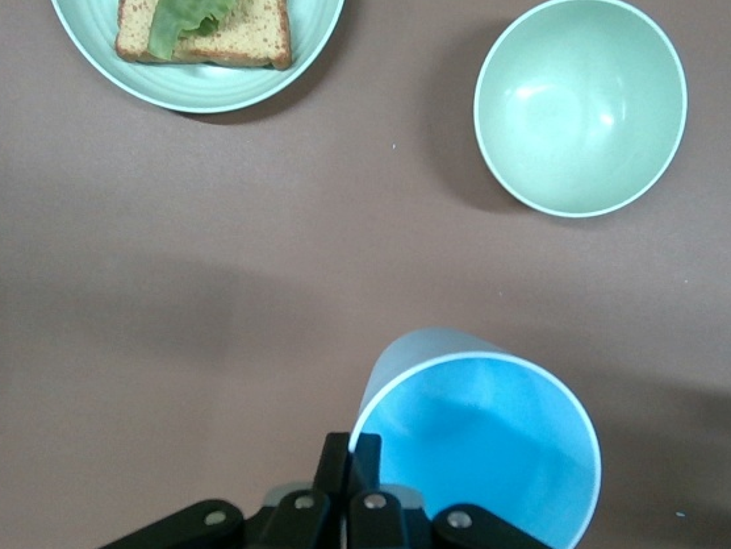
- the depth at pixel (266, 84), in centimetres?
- The camera is separated from pixel (266, 84) by 35.8 cm.
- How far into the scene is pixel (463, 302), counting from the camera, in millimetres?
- Pixel (463, 302) has a depth from the camera of 386 mm.
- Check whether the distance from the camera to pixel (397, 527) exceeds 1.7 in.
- Yes
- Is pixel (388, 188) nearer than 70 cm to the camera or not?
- Yes
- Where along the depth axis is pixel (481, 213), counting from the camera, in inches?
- The z-distance from the camera to pixel (481, 213) is 14.9 in.
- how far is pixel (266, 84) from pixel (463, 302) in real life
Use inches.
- The distance from pixel (463, 302) to pixel (266, 84) is 8.3 in.
